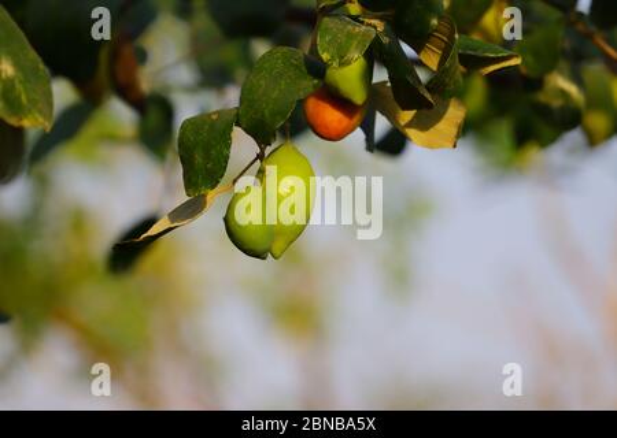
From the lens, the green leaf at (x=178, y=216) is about 64.7 centimeters away.
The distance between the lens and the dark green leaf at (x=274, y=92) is 64.1 centimeters.
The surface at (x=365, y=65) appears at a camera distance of 65.4 centimeters.
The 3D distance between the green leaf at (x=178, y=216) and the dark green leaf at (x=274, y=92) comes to 4.7 centimeters.
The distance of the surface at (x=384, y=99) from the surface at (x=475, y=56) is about 4.1 centimeters.
